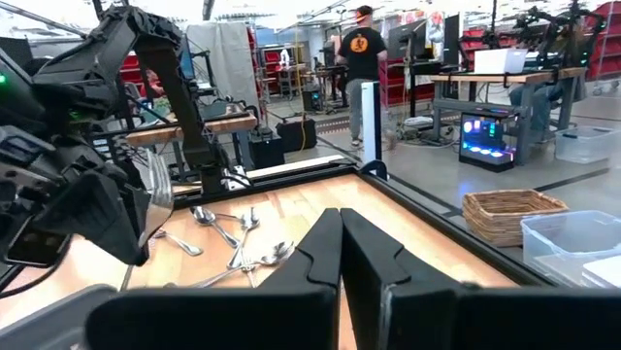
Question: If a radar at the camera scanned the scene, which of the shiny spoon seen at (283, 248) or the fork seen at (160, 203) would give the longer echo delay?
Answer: the shiny spoon

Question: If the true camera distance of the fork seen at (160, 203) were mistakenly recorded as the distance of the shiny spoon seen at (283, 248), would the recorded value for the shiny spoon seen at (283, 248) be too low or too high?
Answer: too low

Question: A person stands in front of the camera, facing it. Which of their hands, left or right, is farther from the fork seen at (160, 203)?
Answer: left

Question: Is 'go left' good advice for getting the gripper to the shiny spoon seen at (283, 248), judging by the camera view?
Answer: yes

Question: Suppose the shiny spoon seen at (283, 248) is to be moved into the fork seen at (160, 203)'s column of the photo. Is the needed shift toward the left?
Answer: yes

